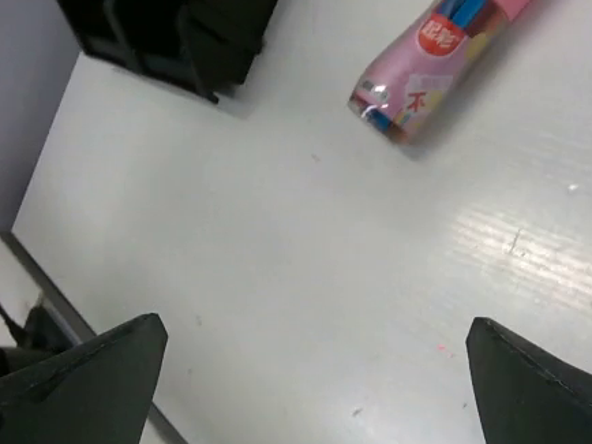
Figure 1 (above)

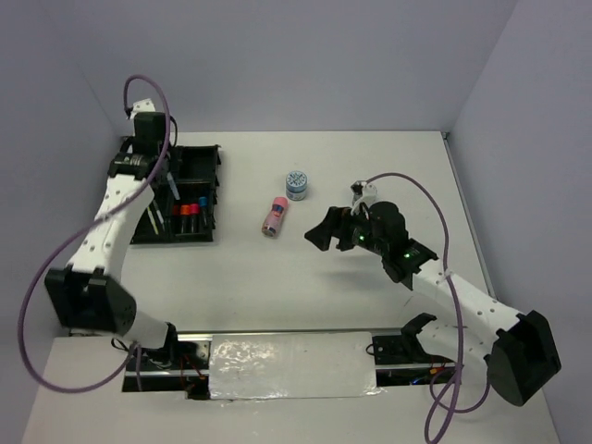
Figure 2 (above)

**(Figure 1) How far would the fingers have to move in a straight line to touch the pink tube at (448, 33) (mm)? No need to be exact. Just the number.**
213

